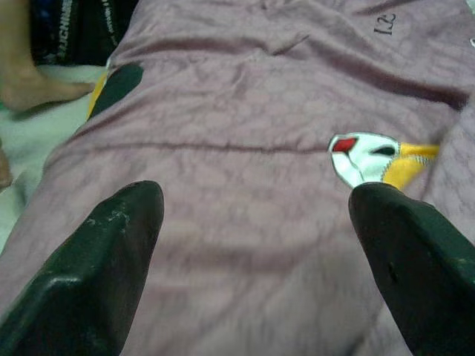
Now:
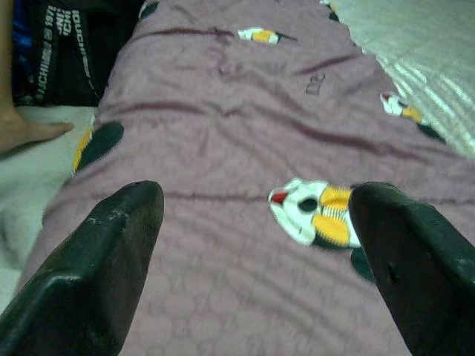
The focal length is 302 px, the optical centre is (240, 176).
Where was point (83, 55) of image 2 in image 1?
[106, 7]
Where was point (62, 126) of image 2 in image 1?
[84, 86]
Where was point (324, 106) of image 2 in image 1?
[400, 48]
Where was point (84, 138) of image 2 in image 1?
[100, 85]
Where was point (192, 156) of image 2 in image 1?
[230, 102]
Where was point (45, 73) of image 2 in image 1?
[66, 26]
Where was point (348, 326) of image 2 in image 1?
out of view
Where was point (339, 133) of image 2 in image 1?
[424, 81]
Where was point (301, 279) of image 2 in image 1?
hidden
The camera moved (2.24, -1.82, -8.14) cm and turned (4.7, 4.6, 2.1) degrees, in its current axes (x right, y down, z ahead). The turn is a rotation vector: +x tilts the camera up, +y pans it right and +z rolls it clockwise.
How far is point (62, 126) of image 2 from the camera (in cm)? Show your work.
In image 1: (84, 86)
Lens distortion: small
Without the rotation = (84, 86) rotated by (-4.7, -4.6, -2.1) degrees = (53, 115)
Parallax in y = 115 - 126 = -11 px
Pixels from centre = 115 - 176 = -61 px
Depth = (focal length · move down - pixels from centre · move ahead) / parallax = (302 · (-1.82) - (-61) · (-8.14)) / (-11) = (-549.64 - 496.54) / (-11) = -1046.18 / (-11) = 95.1 cm
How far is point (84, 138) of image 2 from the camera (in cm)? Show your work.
In image 1: (100, 85)
Lens distortion: small
Without the rotation = (100, 85) rotated by (-4.7, -4.6, -2.1) degrees = (70, 114)
Parallax in y = 114 - 138 = -24 px
Pixels from centre = 114 - 176 = -62 px
Depth = (focal length · move down - pixels from centre · move ahead) / parallax = (302 · (-1.82) - (-62) · (-8.14)) / (-24) = (-549.64 - 504.68) / (-24) = -1054.32 / (-24) = 43.9 cm
